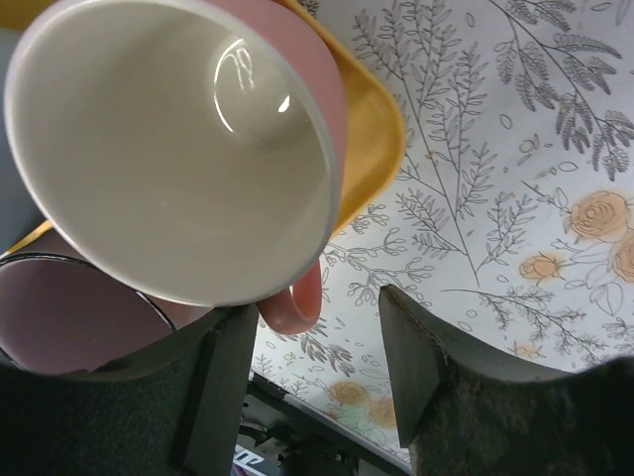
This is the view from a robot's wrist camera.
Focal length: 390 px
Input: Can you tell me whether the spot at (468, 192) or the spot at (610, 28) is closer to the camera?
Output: The spot at (610, 28).
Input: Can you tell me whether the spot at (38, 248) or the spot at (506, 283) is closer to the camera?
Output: The spot at (38, 248).
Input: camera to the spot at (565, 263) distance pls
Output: 21.4 cm.
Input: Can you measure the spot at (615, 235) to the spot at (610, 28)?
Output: 10.2 cm.
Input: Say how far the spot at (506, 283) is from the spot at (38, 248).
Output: 22.9 cm.
